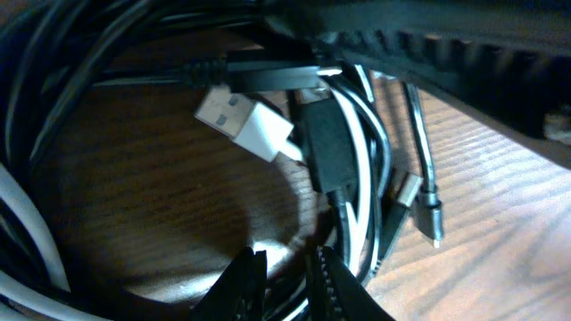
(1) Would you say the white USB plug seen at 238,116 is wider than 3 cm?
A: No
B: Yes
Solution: A
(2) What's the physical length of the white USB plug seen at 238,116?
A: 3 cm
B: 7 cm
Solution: A
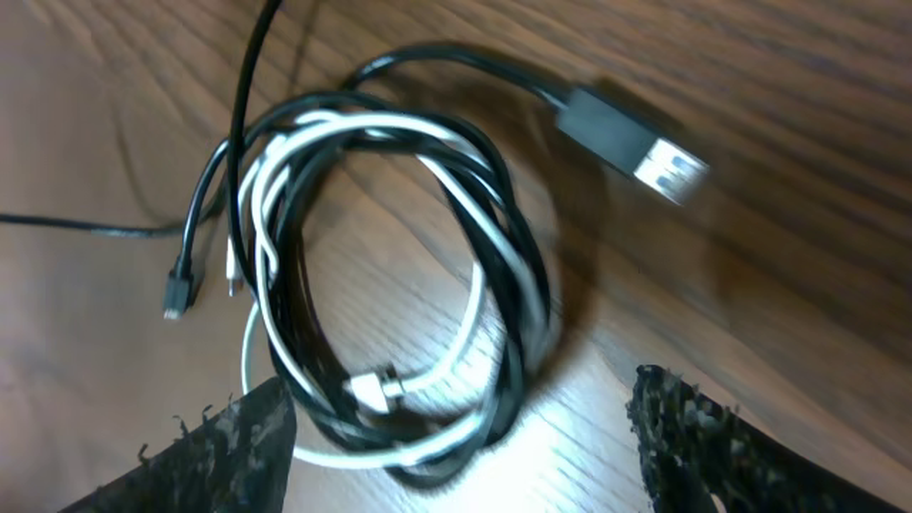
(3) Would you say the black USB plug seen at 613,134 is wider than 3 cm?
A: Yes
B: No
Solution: B
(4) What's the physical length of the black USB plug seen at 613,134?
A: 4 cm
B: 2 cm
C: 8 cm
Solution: A
